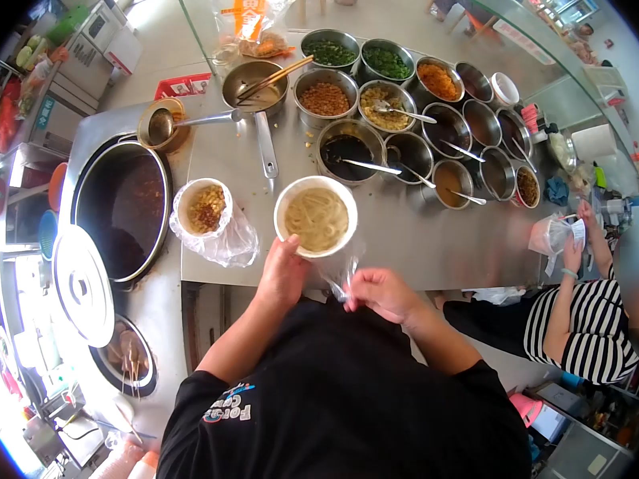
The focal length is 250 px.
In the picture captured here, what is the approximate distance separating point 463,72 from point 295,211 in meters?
0.696

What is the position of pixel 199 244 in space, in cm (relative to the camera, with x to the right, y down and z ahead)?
(-24.0, 0.9, 45.1)

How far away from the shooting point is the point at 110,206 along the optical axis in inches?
24.40

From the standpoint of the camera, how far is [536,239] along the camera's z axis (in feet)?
1.991

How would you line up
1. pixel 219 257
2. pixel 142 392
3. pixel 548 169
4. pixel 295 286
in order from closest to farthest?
pixel 295 286 → pixel 219 257 → pixel 142 392 → pixel 548 169

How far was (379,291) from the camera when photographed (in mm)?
351

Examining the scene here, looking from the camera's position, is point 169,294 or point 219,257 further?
point 169,294

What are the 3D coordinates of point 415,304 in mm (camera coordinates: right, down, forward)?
(149, 99, 351)

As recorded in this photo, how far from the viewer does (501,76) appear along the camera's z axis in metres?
0.506

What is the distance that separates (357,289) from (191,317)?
711 millimetres

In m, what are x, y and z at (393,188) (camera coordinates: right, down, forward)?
(0.210, -0.145, 0.673)

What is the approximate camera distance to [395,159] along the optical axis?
1.949ft

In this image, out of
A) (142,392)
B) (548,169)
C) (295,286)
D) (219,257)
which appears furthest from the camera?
(548,169)

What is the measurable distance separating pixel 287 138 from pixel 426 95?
1.381 feet

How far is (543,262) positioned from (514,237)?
0.167m

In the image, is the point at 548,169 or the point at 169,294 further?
the point at 548,169

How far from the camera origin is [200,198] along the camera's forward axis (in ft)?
1.597

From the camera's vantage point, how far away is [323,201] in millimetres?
419

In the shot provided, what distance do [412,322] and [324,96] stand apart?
0.563 metres

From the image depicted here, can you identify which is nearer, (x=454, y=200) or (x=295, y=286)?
(x=295, y=286)

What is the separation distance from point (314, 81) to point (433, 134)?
36.7 cm

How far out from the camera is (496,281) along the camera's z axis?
830 millimetres

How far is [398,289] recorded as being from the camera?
352mm
